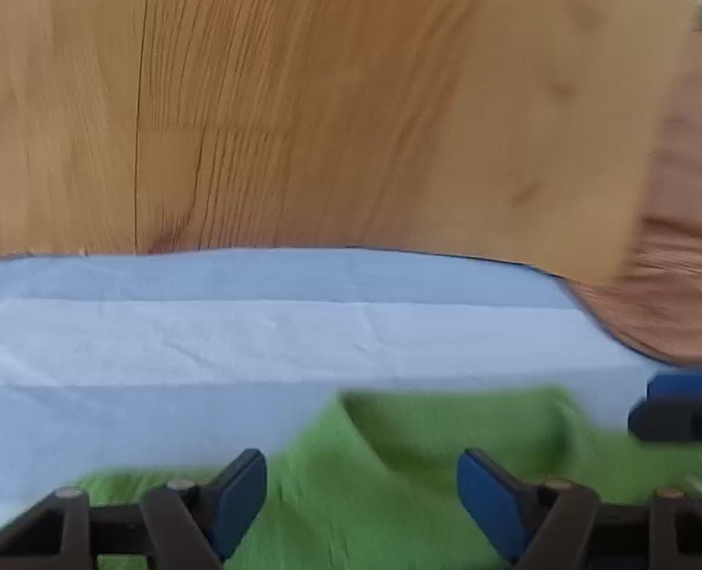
farther from viewpoint the wooden headboard at <254, 60> vs point <2, 434>: the wooden headboard at <254, 60>
range to the striped cloth at <151, 335>: 25.3cm
the wooden headboard at <254, 60>–the striped cloth at <151, 335> distance: 15.8cm
point <124, 154>/point <163, 514> closer to camera: point <163, 514>
est. distance point <2, 434> to point <124, 154>: 16.8cm
